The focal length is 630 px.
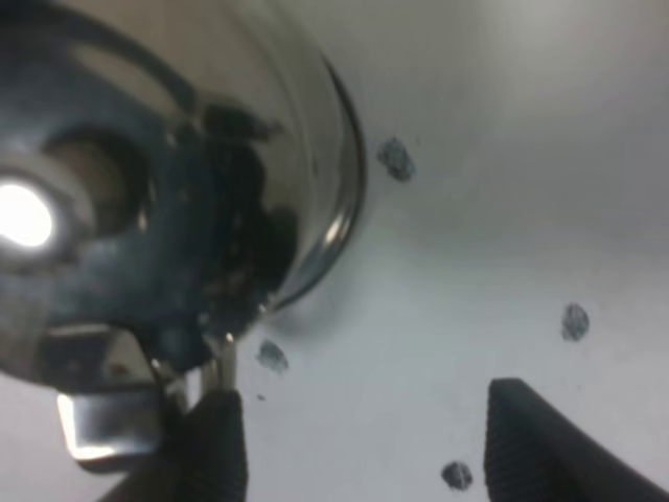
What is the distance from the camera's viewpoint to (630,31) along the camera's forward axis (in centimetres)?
20.2

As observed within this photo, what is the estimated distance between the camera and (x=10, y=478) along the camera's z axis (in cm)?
22.2

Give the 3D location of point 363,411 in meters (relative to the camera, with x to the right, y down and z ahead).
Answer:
(0.009, 0.055, 0.221)

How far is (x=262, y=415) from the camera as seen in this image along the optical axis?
0.721ft

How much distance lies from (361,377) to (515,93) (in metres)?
0.106

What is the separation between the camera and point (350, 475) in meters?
0.225

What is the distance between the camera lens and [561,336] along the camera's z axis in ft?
0.715

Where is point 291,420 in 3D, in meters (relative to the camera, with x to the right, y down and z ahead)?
(-0.016, 0.058, 0.221)

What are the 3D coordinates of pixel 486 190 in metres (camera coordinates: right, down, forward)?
(0.049, -0.021, 0.209)

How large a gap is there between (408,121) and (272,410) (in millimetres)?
107

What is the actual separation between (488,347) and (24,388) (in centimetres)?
15.7

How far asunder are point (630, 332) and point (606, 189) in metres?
0.049

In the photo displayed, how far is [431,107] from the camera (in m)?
0.205

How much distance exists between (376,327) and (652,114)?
113 mm

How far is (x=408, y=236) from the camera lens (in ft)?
0.694

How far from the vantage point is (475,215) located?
211 millimetres

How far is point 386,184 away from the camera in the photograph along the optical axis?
8.20 inches

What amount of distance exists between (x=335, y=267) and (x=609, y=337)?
9.6 centimetres
